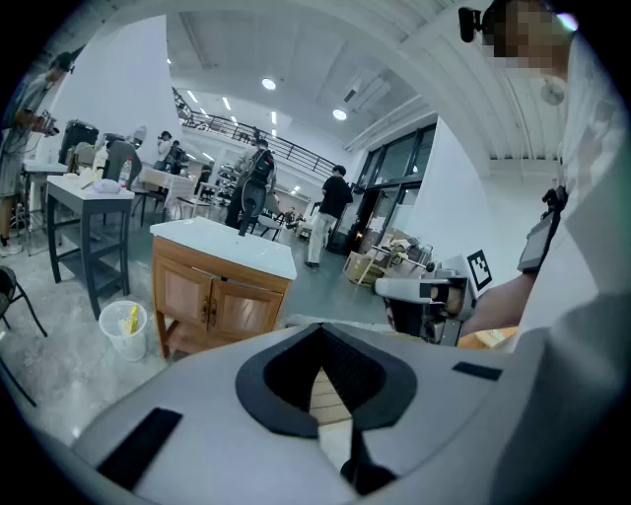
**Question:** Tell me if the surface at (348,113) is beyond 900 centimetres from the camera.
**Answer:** no

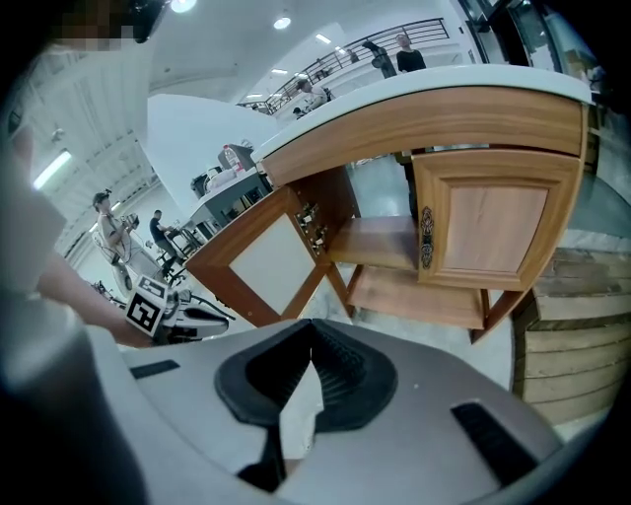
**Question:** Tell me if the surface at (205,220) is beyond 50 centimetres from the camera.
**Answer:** yes

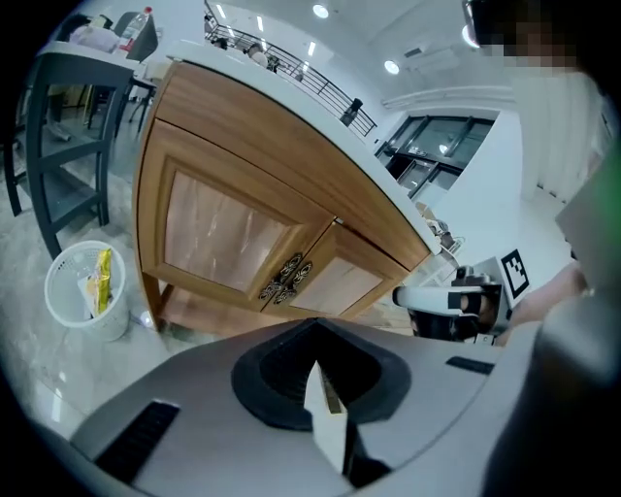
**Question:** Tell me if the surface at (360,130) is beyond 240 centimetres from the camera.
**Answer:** yes

